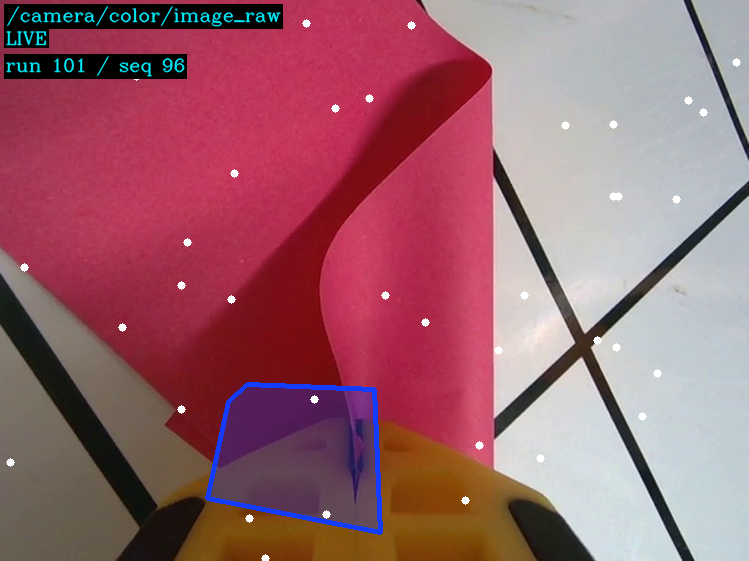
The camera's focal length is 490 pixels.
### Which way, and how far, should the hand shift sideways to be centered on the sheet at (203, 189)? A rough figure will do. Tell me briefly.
1 inch left.

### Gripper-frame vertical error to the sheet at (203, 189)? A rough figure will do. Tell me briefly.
Should be 2 inches up.

